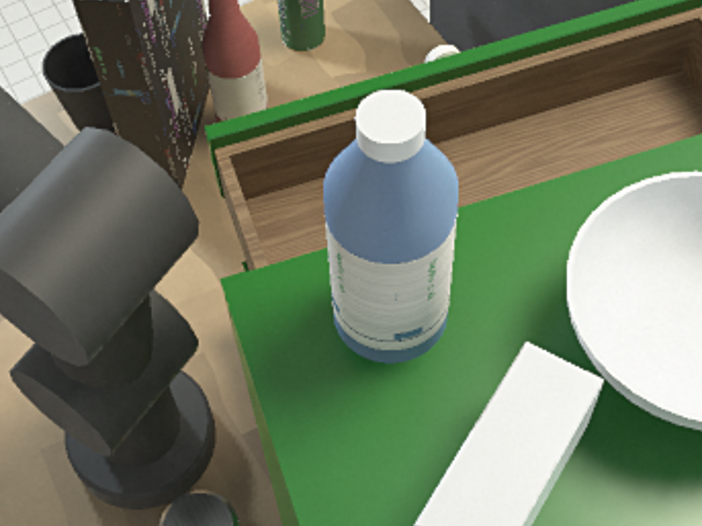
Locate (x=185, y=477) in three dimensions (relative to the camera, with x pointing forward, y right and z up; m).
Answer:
(0.996, -0.153, -0.198)

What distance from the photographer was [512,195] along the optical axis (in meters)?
0.655

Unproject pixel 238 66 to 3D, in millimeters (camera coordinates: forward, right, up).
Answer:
(1129, -117, 203)

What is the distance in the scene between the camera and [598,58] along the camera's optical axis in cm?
76.4

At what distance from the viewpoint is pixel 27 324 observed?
71.4 centimetres

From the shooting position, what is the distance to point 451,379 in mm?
592

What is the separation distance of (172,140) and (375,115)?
712mm

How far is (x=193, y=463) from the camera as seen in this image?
100.0cm

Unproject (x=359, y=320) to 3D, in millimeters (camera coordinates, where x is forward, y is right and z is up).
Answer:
(568, 4, -30)

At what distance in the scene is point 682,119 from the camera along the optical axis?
2.577 feet

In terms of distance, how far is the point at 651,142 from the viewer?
2.545 ft

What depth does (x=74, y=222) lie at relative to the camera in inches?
26.25

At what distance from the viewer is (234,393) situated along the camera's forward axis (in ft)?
3.526
